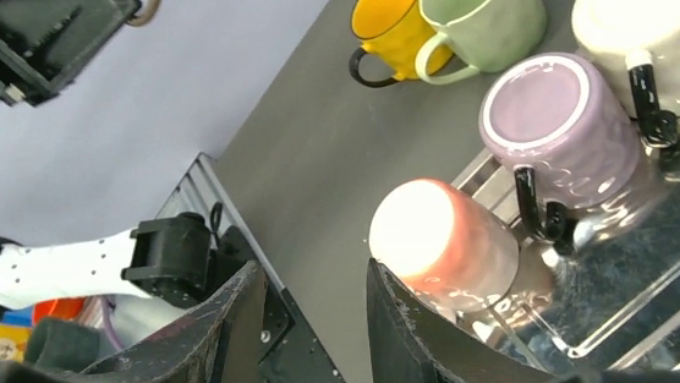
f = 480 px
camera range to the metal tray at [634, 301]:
31.3 cm
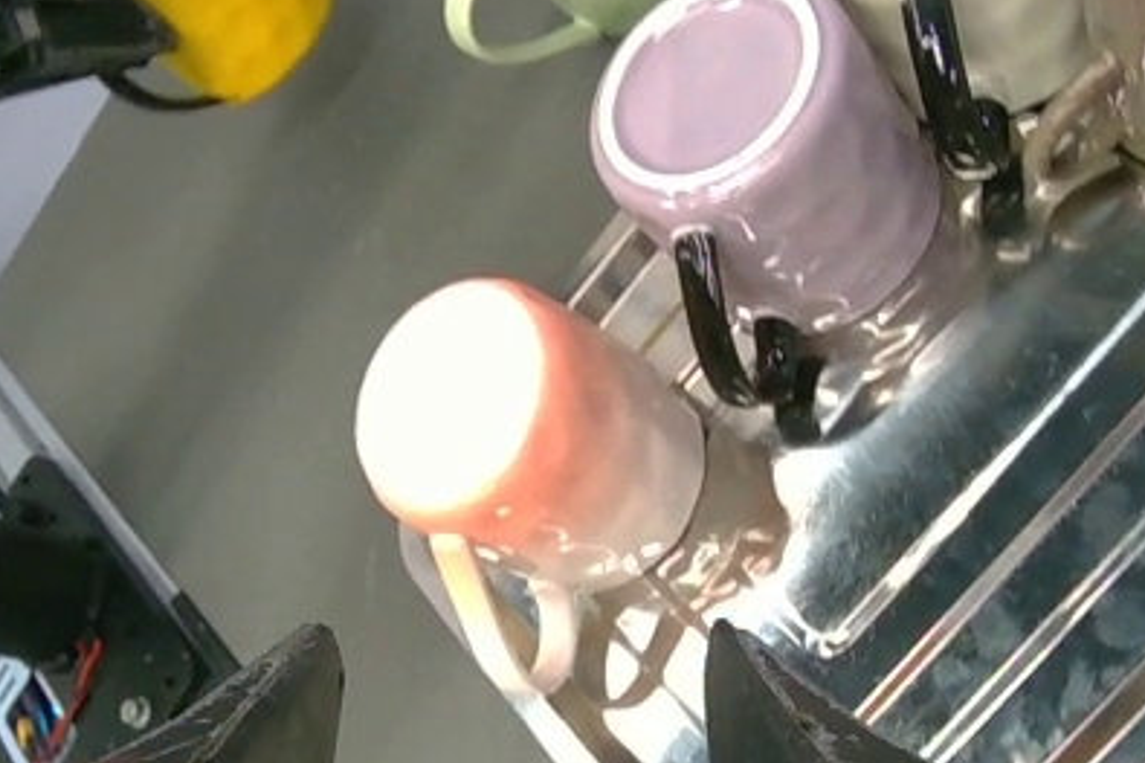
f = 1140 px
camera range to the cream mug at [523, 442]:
32.6 cm
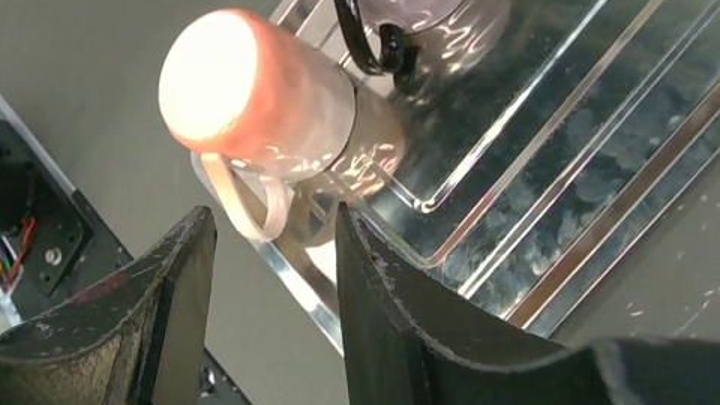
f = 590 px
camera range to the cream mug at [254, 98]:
29.8 cm
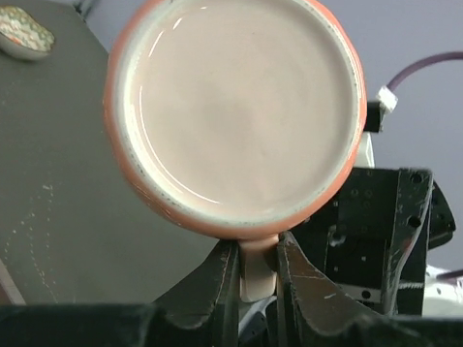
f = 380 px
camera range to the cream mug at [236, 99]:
10.4 cm
